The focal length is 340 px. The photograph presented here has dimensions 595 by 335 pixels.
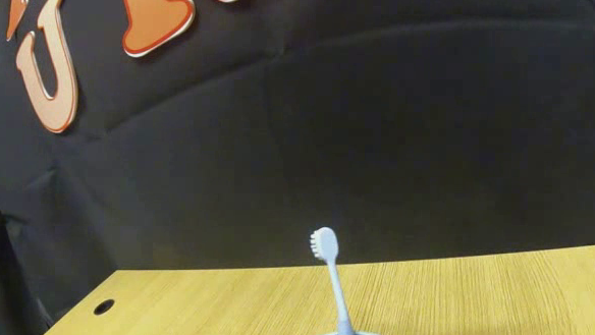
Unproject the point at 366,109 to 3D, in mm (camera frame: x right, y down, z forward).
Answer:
(63, -64, 301)

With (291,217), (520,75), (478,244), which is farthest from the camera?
(291,217)

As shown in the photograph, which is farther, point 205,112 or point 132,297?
point 132,297

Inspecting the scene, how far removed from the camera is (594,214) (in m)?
0.25

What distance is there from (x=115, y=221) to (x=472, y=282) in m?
0.62

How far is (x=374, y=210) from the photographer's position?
1.168 ft

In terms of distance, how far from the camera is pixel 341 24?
0.27 m

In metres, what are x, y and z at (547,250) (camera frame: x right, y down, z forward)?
(0.288, 0.092, 0.285)

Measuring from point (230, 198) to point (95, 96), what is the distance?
0.28 metres

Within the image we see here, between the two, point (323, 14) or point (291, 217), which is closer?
point (323, 14)

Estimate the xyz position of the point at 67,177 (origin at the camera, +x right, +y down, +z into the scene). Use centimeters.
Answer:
(-45.8, -1.1, 53.9)

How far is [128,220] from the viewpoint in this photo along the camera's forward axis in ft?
1.82

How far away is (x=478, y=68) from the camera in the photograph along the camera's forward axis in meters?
0.24

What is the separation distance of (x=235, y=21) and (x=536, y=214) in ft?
1.25

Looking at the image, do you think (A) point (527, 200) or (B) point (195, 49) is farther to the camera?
(B) point (195, 49)

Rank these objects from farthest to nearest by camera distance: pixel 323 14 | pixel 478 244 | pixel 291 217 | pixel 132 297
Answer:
1. pixel 132 297
2. pixel 291 217
3. pixel 478 244
4. pixel 323 14

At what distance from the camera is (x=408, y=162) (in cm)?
31.3

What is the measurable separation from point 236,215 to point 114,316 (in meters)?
0.34

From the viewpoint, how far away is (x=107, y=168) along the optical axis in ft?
1.64

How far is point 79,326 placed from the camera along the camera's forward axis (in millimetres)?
470

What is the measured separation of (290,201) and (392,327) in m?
0.20

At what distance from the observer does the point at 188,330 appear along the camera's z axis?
0.38m

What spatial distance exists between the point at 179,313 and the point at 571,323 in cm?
50.4
